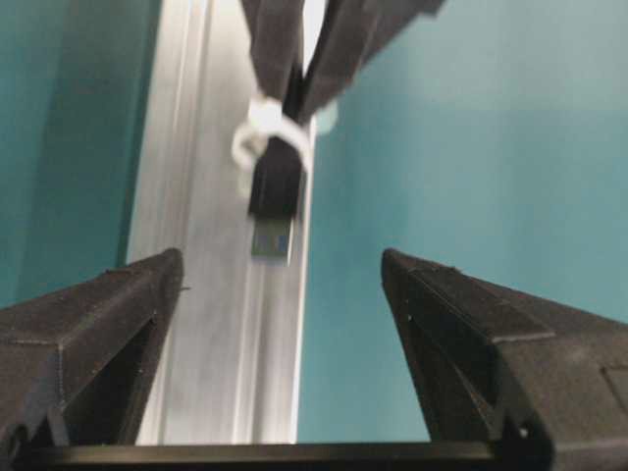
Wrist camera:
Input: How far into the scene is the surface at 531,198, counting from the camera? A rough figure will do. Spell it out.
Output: twenty-five centimetres
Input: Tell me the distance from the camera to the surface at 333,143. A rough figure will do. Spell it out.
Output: twenty-five centimetres
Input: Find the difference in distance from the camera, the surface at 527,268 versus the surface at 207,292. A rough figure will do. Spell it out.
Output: three centimetres
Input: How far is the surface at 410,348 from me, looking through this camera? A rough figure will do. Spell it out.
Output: fourteen centimetres
